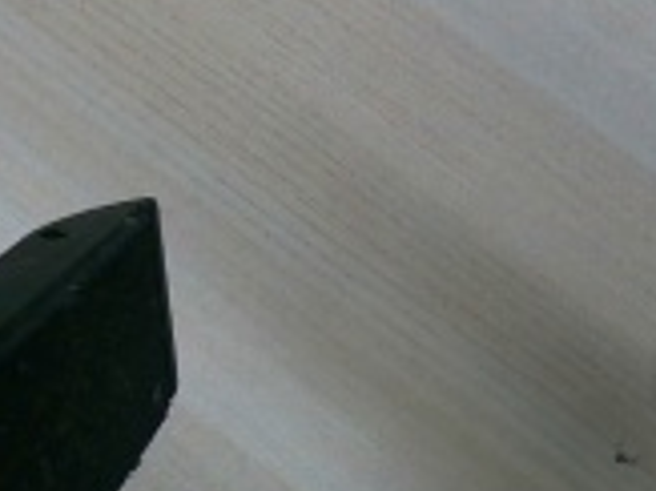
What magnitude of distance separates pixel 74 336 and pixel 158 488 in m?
0.083

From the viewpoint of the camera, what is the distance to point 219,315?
157 mm

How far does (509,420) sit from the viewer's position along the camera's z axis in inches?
5.76

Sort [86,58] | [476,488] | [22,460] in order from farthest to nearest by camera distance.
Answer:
1. [86,58]
2. [476,488]
3. [22,460]

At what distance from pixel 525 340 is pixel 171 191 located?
0.067 metres

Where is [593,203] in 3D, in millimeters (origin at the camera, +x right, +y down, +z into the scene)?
(46, -7, 147)

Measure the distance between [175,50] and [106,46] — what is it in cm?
1.3

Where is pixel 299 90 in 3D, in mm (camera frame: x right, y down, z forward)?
(-5, -28, 159)

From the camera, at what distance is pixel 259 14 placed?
0.530 feet

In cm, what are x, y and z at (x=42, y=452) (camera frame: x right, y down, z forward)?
(-2.2, 1.6, 7.7)

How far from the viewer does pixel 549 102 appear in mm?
150

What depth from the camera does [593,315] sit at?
0.145 meters

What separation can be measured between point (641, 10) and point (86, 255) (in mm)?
110

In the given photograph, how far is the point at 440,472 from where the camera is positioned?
0.148m

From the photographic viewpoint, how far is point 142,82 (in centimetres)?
16.4

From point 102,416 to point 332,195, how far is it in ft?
0.253

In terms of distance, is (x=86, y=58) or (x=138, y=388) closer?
(x=138, y=388)

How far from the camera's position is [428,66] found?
0.508 feet

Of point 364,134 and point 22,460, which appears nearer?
point 22,460

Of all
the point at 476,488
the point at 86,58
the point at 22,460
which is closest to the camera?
the point at 22,460

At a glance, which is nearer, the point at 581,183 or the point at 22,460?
the point at 22,460

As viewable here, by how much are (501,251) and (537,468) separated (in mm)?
37

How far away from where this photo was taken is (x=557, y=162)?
14.9cm
